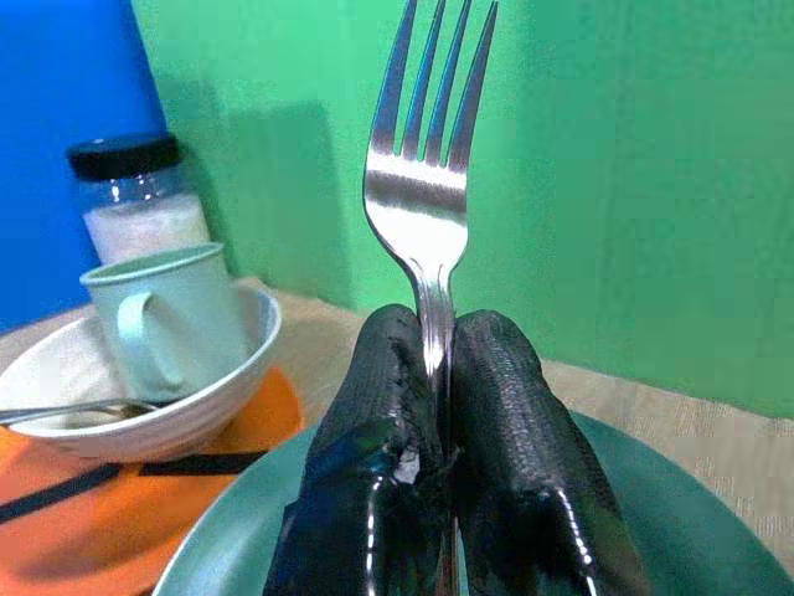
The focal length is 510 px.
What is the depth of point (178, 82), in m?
0.465
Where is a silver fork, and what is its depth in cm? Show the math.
Location: (414, 198)
Endpoints: (367, 218), (467, 228)
Apparent size = √((467 - 367)² + (228 - 218)²) = 100 px
True size ≈ 2.3 cm
Distance = focal length · true size / apparent size = 510 · 2.3 / 100 = 11.7 cm
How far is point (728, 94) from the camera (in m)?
0.228
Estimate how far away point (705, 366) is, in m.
0.285
